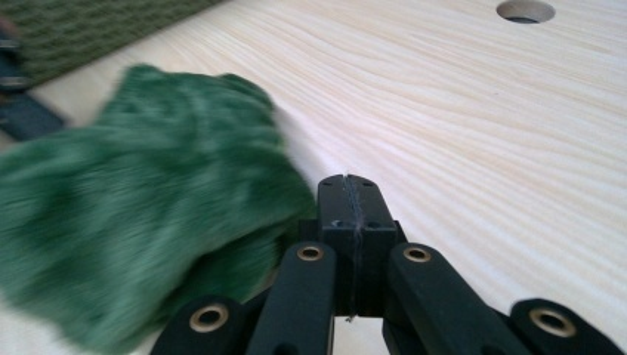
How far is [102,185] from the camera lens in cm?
12.0

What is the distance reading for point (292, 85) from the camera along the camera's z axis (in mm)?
274

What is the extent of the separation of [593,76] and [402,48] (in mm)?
143

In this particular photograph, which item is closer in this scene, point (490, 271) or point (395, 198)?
point (490, 271)

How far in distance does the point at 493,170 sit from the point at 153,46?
0.35 metres

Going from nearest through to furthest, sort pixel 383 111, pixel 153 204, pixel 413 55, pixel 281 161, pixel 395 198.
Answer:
pixel 153 204
pixel 281 161
pixel 395 198
pixel 383 111
pixel 413 55

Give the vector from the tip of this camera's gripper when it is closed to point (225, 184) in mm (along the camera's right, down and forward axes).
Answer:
(-46, -6, 23)

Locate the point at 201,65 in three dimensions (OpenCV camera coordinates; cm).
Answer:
(-10.7, -11.0, 31.1)

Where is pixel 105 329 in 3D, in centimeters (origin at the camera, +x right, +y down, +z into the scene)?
(-7.5, 5.5, 11.6)

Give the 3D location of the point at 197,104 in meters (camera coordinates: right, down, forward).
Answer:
(-0.059, -0.038, 0.165)

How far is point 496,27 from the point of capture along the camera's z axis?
0.29 meters

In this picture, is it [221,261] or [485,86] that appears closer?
[221,261]

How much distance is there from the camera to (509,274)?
0.16 meters

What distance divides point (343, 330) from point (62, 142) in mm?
145

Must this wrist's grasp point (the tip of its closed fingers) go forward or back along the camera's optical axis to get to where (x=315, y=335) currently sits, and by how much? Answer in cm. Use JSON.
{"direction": "back", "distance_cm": 6.2}

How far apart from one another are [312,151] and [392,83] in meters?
0.09

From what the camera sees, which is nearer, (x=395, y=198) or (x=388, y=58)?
(x=395, y=198)

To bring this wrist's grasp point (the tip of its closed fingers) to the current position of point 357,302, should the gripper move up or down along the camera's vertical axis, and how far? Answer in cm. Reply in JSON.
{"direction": "down", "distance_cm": 2.4}

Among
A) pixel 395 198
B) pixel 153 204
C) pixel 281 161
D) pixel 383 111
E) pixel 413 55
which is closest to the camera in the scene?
pixel 153 204

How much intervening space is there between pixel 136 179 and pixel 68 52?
0.30m

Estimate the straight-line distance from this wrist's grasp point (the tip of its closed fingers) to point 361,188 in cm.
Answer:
1.0

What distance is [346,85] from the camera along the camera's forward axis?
0.27m

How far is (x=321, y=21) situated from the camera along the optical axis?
13.16 inches

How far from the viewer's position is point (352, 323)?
0.506 feet

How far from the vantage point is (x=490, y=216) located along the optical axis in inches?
7.06

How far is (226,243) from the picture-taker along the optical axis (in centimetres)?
13.5

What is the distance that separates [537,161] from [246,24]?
0.31 meters
